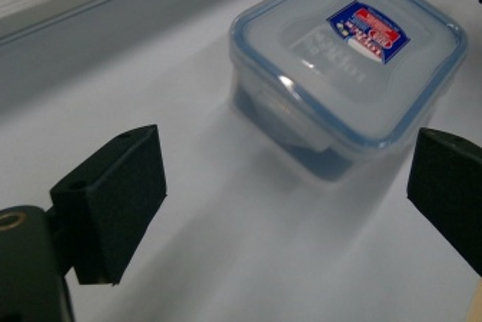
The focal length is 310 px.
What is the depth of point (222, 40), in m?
0.203
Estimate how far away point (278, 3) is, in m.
0.150
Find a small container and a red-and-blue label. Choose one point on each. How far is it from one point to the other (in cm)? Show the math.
Small container: at (346, 52), depth ≈ 14.3 cm
Red-and-blue label: at (372, 33), depth ≈ 15.3 cm
Offset in the image plane ≈ 2.0 cm
Depth offset = 15.3 − 14.3 = 1.0 cm
Total distance = √(offset in the image plane² + depth offset²) = √(2.0² + 1.0²) = 2.2 cm
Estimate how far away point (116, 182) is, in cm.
7.4
